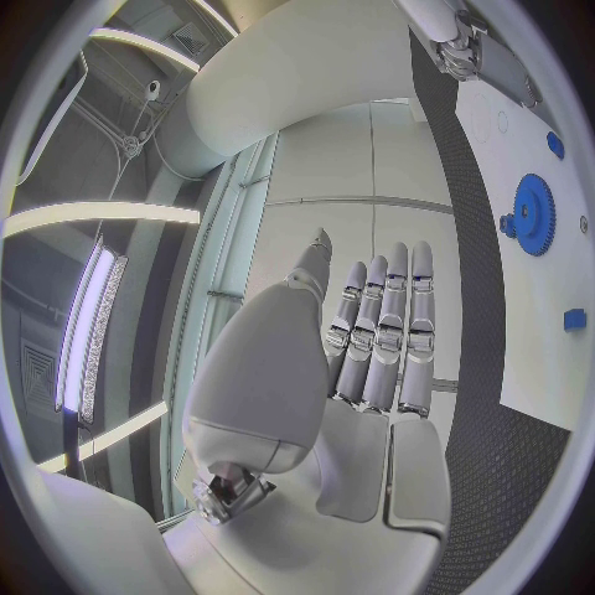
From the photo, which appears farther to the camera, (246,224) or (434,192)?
(246,224)

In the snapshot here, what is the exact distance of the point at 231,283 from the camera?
1.767 m

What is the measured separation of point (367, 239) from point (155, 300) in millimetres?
1924

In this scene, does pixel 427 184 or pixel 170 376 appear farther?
pixel 170 376

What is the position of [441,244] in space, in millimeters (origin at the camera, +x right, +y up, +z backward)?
(828, 263, -755)

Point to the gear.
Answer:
[534,215]

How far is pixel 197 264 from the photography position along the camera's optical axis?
157.1 cm

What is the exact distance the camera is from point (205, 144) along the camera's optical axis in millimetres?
1156

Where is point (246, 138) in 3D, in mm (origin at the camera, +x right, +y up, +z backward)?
(-512, 1215, -1234)

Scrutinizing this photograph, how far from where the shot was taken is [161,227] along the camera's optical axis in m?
1.364

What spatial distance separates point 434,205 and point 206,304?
7.229 feet

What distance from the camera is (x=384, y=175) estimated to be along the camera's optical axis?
929mm

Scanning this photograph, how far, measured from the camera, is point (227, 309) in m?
1.727

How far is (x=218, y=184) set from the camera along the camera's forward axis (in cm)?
162.2

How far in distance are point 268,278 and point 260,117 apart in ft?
3.689

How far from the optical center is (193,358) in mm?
1583

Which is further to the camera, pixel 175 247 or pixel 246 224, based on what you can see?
pixel 246 224

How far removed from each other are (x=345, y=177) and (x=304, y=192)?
31.6 centimetres
